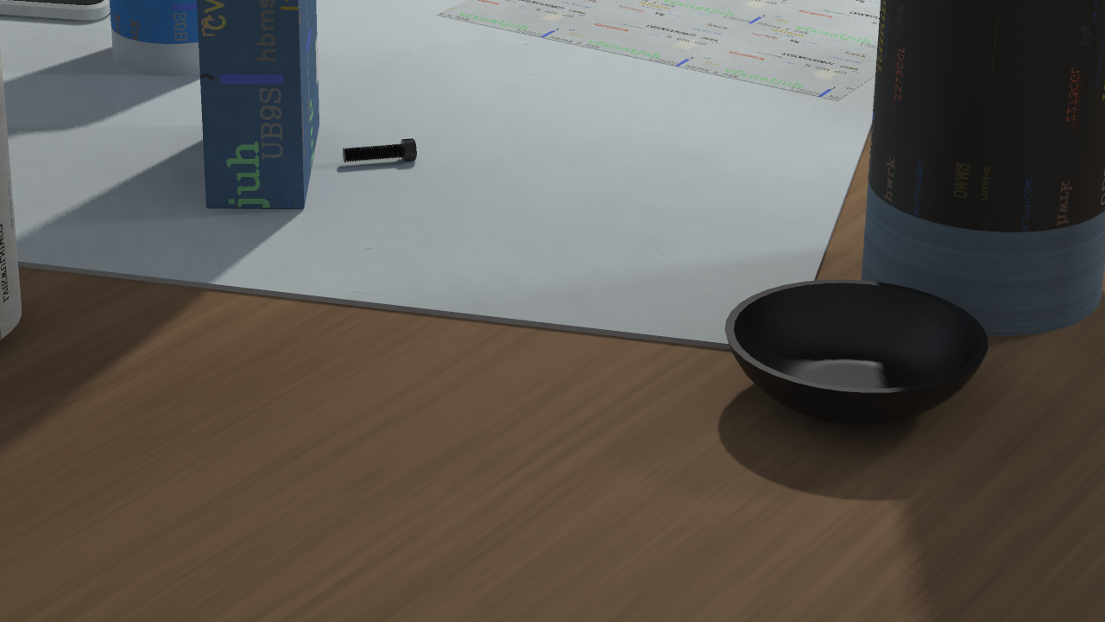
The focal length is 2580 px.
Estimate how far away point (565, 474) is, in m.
0.817
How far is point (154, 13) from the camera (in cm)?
112.8
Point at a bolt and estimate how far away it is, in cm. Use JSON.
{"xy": [382, 152], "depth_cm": 104.6}
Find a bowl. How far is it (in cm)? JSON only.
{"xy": [855, 349], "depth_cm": 89.0}
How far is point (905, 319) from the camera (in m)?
0.890
